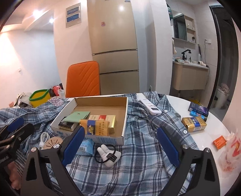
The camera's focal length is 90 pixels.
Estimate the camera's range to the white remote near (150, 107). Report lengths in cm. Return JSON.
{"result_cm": 30}
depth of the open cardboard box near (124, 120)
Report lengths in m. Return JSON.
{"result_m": 0.24}
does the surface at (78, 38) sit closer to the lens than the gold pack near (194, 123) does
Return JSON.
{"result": false}
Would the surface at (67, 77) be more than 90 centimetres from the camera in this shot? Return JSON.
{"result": false}
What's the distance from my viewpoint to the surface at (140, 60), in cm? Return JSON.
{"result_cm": 147}
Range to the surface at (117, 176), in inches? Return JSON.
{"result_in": 6}
